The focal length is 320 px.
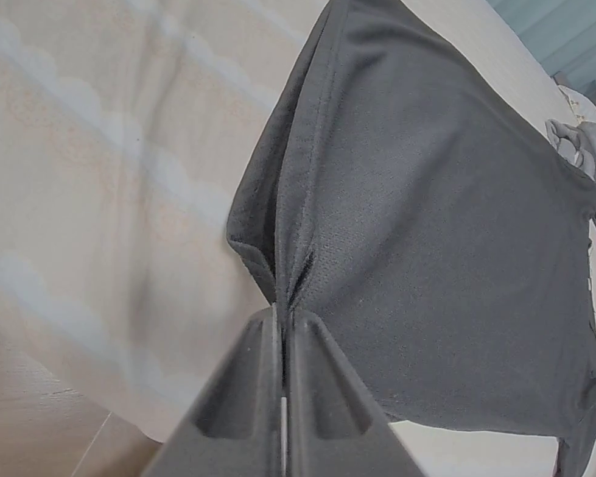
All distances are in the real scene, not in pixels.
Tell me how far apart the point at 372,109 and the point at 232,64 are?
0.105 metres

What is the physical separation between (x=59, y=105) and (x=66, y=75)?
1.7cm

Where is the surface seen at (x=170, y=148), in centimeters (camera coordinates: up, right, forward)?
(4.0, -6.1, 13.8)

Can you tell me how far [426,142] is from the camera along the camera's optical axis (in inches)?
9.31

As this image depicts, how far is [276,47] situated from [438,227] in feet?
0.574

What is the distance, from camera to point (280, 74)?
18.7 cm

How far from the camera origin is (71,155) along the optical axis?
4.42 inches

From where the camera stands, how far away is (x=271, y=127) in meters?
0.167

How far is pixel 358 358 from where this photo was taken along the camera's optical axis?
0.160m

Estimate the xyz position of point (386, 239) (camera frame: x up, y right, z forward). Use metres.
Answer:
(-0.001, 0.053, 0.188)

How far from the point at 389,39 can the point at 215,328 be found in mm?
282

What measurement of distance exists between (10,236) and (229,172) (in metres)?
0.102

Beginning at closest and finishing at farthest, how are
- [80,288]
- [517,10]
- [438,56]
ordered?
[80,288] < [438,56] < [517,10]

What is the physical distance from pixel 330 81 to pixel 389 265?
4.86 inches

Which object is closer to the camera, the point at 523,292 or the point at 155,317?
the point at 155,317

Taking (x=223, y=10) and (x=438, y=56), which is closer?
(x=223, y=10)

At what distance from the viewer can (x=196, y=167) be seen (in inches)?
5.65

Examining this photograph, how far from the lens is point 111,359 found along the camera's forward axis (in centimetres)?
11.5

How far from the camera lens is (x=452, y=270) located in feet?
0.729

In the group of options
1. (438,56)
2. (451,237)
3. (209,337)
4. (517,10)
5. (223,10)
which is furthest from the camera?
(517,10)

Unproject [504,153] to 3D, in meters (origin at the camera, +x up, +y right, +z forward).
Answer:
(0.087, 0.246, 0.326)

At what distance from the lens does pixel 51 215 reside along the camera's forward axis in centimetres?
10.6
